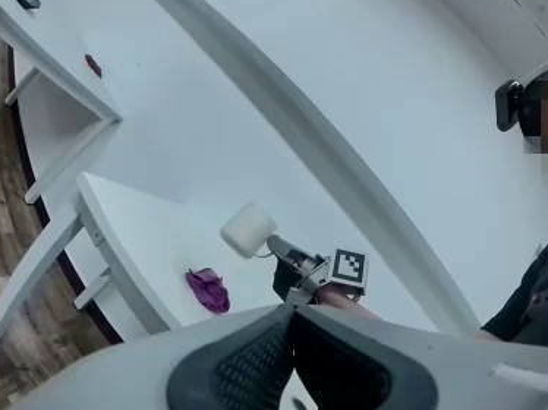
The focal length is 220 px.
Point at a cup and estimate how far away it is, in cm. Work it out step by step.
Position in the image: (248, 227)
Opposite edges: (232, 248), (265, 215)
Apparent span = √((265 − 232)² + (248 − 215)²) = 47 px
Physical span ≈ 9.0 cm
Depth = focal length × physical span ÷ apparent span = 220 × 9.0 ÷ 47 = 42.1 cm
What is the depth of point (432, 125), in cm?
97.2
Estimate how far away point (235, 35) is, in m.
0.987
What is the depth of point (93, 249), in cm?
84.3
